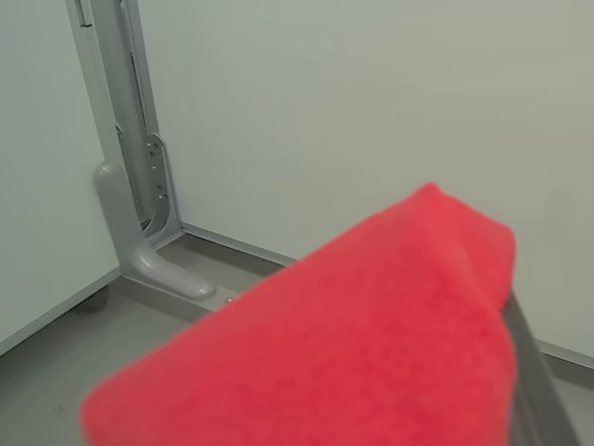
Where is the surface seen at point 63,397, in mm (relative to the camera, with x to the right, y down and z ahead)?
(-313, 242, 791)

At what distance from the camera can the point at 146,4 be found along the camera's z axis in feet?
2.647

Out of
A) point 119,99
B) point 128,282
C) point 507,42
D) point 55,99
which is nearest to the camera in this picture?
point 507,42

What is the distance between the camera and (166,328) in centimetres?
89.3

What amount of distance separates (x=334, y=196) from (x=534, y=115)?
1.063ft

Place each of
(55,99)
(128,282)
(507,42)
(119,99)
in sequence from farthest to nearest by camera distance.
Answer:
(128,282) > (119,99) > (55,99) > (507,42)

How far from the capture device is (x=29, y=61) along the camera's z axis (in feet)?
2.264

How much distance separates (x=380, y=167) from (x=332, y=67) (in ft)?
0.475

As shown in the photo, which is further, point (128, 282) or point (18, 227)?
point (128, 282)

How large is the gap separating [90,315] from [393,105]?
2.022ft

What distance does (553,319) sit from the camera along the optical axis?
63.9 centimetres

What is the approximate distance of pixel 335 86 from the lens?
680mm

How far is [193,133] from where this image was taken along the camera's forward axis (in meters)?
0.877

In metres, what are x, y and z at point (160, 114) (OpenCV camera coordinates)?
(-0.212, -0.176, 0.900)

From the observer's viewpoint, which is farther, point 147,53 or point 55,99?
point 147,53

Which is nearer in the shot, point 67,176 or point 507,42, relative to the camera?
point 507,42

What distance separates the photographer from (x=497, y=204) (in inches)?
24.14

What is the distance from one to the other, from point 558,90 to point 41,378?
804 millimetres

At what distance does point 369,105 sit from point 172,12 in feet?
1.067

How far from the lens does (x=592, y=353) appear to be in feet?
2.054

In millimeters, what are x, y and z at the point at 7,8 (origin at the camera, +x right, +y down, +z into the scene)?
(-315, -240, 654)

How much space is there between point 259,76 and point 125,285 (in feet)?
1.527

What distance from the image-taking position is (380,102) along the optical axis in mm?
651
